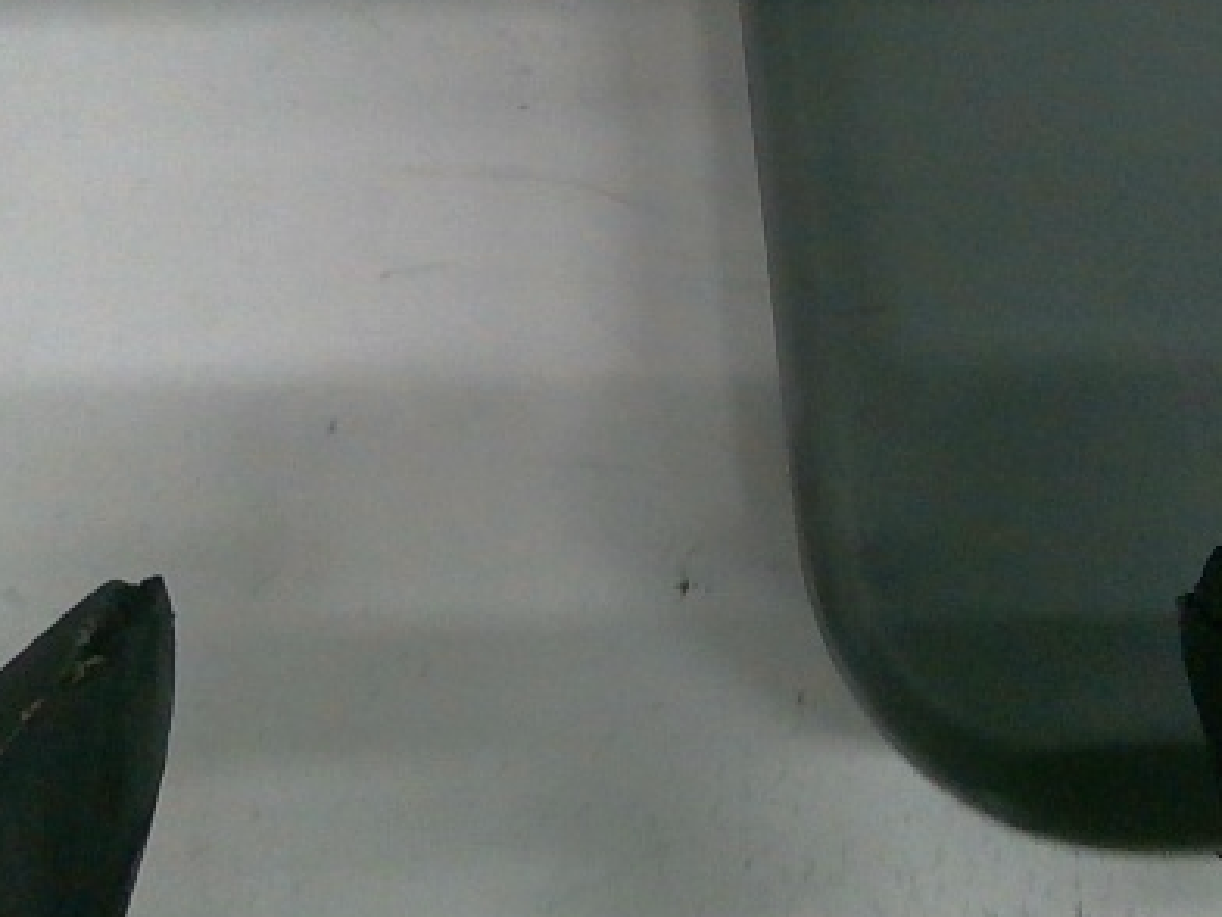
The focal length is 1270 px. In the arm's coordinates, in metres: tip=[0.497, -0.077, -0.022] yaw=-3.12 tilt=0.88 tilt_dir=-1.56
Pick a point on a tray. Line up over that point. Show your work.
Tray: pixel (1092, 179)
Spot straight below the gripper: (641, 658)
Error right in the picture: about 0.053 m
Error up in the picture: about 0.051 m
Picture right, in the arm's axes = (cos(yaw), sin(yaw)) = (cos(-3.12), sin(-3.12)) = (-1.000, -0.022)
Picture up, in the arm's axes = (-sin(yaw), cos(yaw)) = (0.022, -1.000)
Move = error right * picture right + error up * picture up = 0.053 * (-1.000, -0.022) + 0.051 * (0.022, -1.000) = (-0.052, -0.052) m
Goal = tip + move = (0.497, -0.077) + (-0.052, -0.052) = (0.445, -0.129) m
Length of the move = sqrt((-0.052)^2 + (-0.052)^2) = 0.074 m
Lined up already (within 0.02 m)? 0.074 >= 0.02, so no
